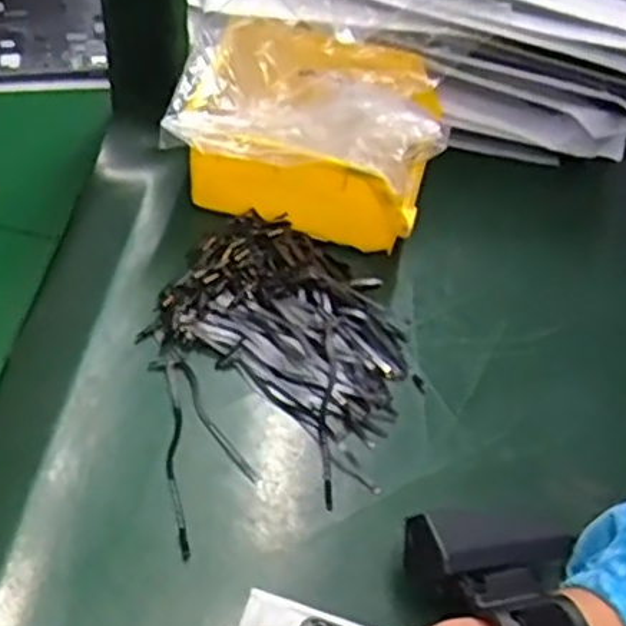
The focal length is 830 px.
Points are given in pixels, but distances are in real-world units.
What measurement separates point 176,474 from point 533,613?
17.8 cm

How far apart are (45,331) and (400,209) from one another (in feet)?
0.684

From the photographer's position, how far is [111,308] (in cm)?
45.9

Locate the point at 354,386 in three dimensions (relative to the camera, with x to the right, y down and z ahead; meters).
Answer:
(0.021, 0.040, 0.451)

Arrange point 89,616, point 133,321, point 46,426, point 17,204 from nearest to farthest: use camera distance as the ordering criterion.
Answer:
point 89,616 < point 46,426 < point 133,321 < point 17,204

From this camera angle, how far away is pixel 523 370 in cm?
48.6

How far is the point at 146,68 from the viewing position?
50.5cm

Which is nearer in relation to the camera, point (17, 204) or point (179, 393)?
point (179, 393)

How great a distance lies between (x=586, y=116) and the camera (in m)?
0.531

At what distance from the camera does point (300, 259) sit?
1.592 feet

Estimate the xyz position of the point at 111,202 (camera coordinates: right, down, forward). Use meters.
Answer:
(-0.126, -0.068, 0.512)

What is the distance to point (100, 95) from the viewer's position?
0.559 m

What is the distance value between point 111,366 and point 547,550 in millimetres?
236

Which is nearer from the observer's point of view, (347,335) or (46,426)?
(46,426)

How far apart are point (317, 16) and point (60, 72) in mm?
212

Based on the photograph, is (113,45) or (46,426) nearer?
(46,426)

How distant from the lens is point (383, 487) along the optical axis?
0.426 meters

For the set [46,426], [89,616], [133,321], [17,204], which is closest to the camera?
[89,616]

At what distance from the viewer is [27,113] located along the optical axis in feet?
1.826

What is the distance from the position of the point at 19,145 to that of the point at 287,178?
0.190m

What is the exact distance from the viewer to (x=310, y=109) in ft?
1.550

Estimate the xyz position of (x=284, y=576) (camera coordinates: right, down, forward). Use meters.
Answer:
(-0.014, 0.127, 0.388)

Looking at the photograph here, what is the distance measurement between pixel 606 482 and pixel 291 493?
0.541 ft
